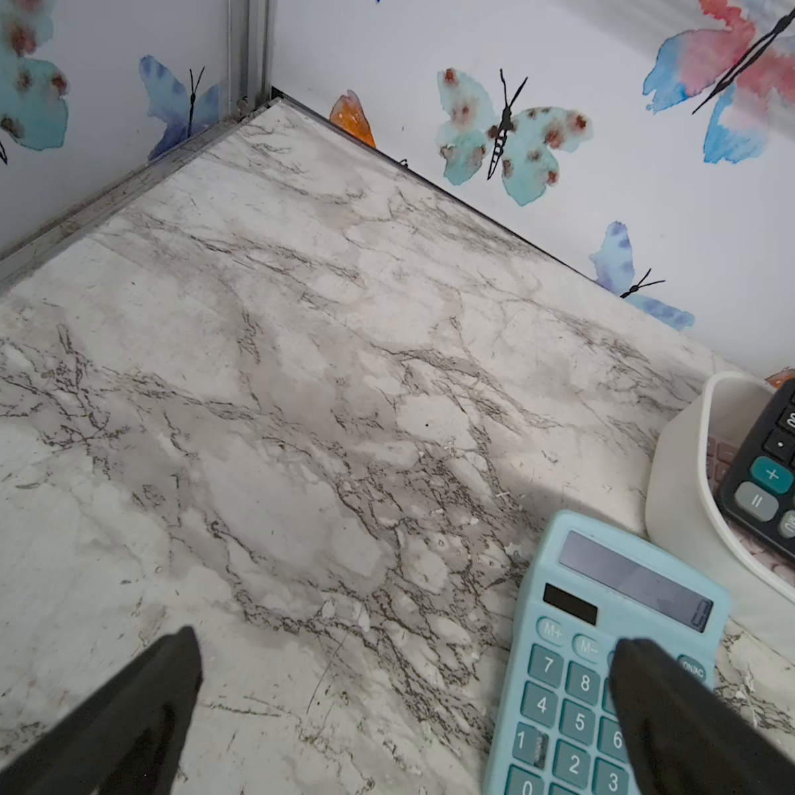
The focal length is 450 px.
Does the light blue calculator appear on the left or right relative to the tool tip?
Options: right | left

right

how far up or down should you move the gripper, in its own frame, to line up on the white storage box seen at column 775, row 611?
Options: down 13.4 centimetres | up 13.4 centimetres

down 13.4 centimetres

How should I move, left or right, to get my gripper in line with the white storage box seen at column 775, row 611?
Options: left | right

right

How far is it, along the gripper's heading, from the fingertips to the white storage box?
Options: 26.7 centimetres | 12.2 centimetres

12.2 centimetres

